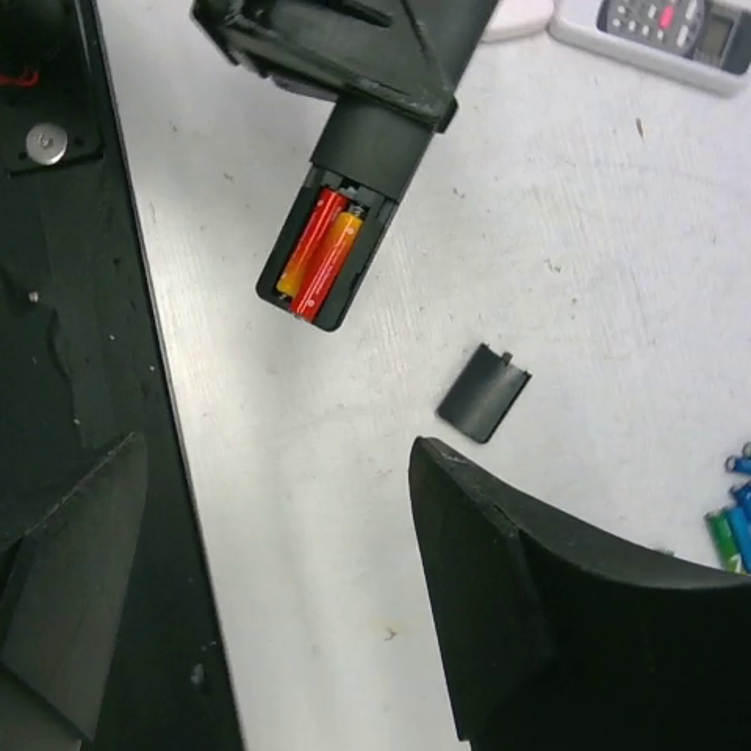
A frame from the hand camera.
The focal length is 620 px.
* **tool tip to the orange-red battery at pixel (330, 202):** 11.9 centimeters
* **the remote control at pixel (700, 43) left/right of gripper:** Right
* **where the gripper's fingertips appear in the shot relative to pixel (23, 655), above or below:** Above
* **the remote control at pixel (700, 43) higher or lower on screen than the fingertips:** Higher
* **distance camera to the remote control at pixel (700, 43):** 40.1 centimeters
